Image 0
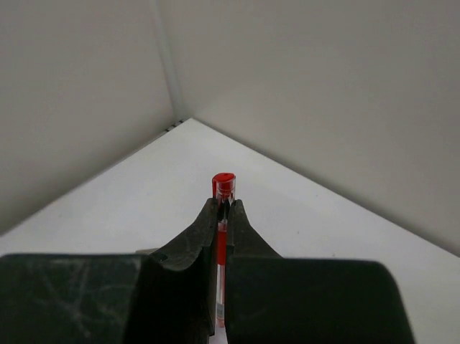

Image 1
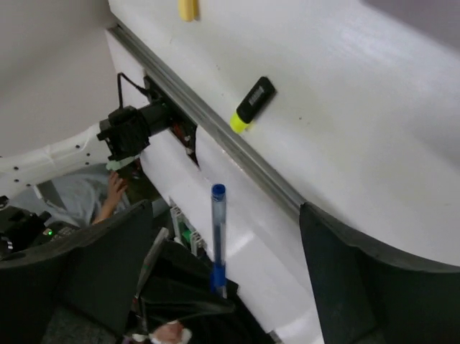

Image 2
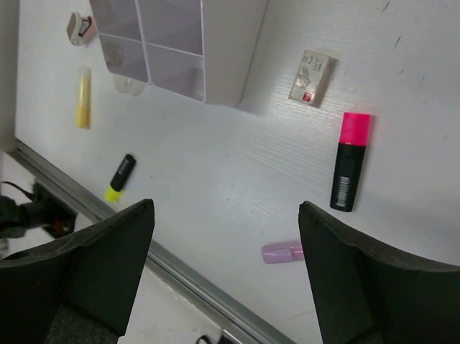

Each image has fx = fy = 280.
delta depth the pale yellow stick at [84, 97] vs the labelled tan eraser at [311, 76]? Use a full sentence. The pale yellow stick at [84, 97] is farther from the camera than the labelled tan eraser at [311, 76] by 25.0cm.
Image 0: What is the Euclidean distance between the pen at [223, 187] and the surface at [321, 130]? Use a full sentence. The distance from the pen at [223, 187] to the surface at [321, 130] is 50.1cm.
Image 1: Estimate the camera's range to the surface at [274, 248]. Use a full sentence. From the lens, the surface at [274, 248] is about 52.6cm away.
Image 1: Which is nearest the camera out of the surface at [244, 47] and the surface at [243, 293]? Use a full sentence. In the depth comparison of the surface at [244, 47] and the surface at [243, 293], the closer one is the surface at [244, 47].
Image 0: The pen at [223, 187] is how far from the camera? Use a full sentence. In camera coordinates, the pen at [223, 187] has a depth of 13.2cm.
